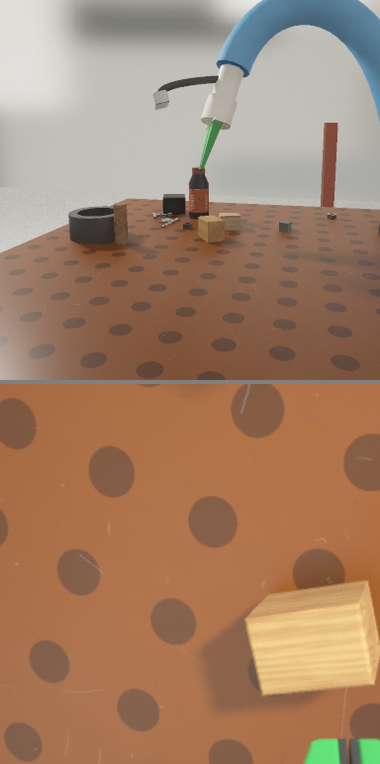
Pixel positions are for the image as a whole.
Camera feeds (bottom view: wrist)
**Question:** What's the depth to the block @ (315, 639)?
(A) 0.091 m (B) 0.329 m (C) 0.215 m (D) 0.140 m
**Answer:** C

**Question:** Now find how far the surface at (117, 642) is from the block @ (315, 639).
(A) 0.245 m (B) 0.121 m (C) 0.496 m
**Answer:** B

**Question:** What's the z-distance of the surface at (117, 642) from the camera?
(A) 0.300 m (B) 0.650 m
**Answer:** A

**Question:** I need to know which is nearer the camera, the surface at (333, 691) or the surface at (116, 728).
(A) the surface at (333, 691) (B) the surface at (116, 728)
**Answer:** A

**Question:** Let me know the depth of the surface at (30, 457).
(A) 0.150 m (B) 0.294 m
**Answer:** B

